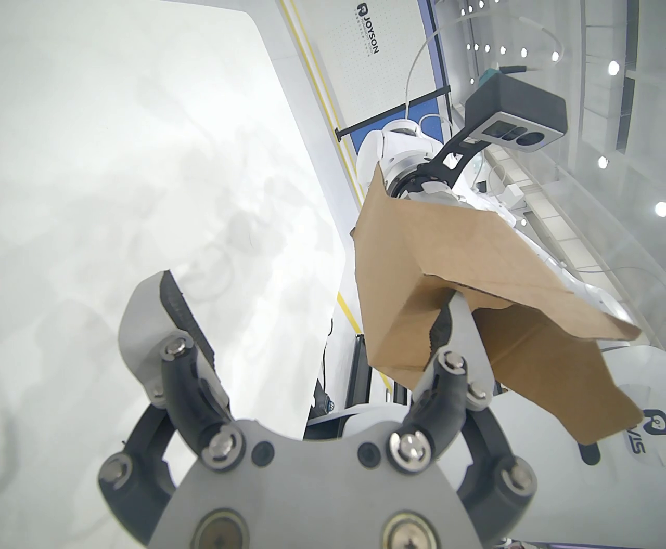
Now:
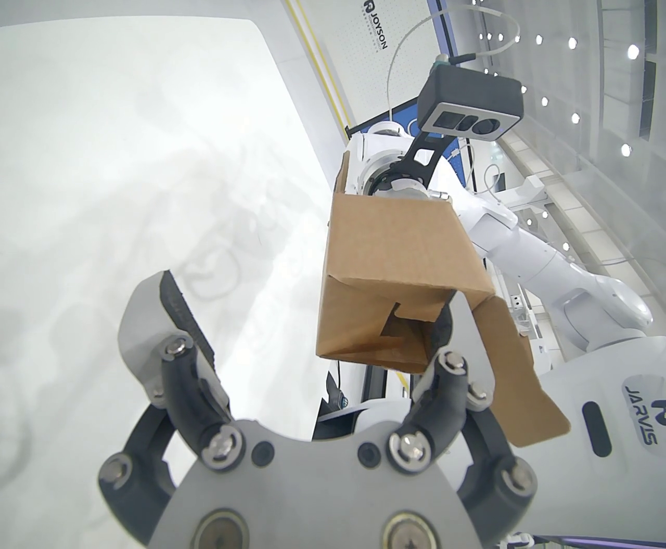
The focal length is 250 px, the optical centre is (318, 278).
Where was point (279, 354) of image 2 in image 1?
[270, 358]
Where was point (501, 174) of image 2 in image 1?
[483, 182]
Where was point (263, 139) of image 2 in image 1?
[258, 136]
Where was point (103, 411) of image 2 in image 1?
[87, 421]
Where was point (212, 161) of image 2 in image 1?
[205, 156]
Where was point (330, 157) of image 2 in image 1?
[320, 159]
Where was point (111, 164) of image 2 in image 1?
[100, 153]
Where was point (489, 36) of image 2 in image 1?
[476, 47]
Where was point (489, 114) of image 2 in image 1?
moved
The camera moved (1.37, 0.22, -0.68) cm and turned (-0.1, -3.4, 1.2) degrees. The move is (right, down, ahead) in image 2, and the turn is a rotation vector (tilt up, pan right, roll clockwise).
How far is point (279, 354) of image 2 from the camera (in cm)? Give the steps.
Same point in image 1: (270, 358)
Lens distortion: small
With the camera's turn undone = (270, 358) rotated by (0.1, 3.4, -1.2) degrees = (287, 358)
Disparity in x = 287 − 279 = 8 px, too small to triangulate
Depth ≈ 38.3 cm
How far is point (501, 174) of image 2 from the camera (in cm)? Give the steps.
Same point in image 1: (483, 182)
Lens distortion: too large to triangulate
Depth ≈ 449.4 cm
